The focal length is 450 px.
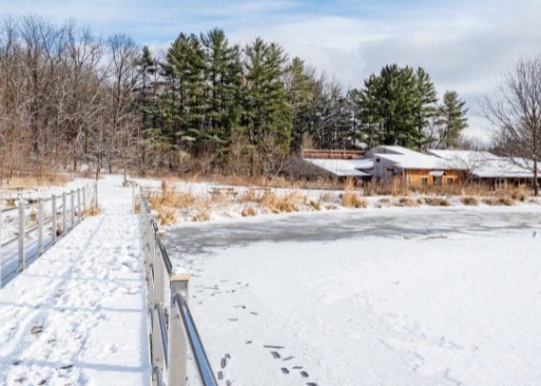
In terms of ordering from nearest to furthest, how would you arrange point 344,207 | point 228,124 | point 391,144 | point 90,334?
1. point 90,334
2. point 344,207
3. point 228,124
4. point 391,144

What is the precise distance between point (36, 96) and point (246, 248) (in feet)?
122

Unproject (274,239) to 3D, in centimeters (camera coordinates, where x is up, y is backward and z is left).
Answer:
(-123, -1199, -10)

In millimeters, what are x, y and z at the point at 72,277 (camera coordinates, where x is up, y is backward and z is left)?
(-1123, -5949, 2642)

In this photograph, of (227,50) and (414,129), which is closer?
(227,50)

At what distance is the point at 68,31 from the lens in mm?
43789

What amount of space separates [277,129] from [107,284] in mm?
38838

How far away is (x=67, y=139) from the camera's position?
138 feet

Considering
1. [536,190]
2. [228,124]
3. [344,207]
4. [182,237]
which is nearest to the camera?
[182,237]

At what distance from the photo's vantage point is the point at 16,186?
20.0 meters

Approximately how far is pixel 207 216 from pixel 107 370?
13258 millimetres

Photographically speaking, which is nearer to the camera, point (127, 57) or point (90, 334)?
point (90, 334)

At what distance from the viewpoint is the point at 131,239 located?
9.48 metres

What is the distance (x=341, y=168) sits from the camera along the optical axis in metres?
38.8

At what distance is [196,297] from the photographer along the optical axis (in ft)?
20.0

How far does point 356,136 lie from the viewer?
52.8 meters

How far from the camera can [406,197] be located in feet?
77.8

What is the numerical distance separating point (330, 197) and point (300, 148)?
79.3 ft

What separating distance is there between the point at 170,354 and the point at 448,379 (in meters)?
2.90

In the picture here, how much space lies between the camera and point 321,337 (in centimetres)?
470

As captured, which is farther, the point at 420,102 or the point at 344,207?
the point at 420,102

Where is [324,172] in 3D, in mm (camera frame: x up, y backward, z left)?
(1712, -37421, -4520)

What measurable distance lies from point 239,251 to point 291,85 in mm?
41749
